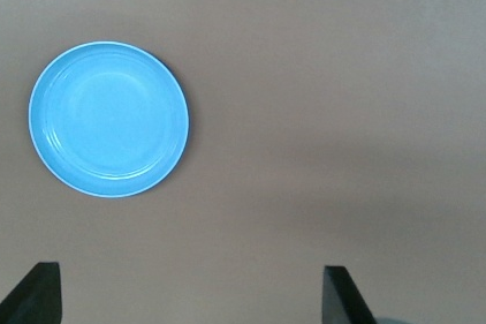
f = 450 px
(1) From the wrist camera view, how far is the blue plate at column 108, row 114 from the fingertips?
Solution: About 43.1 centimeters.
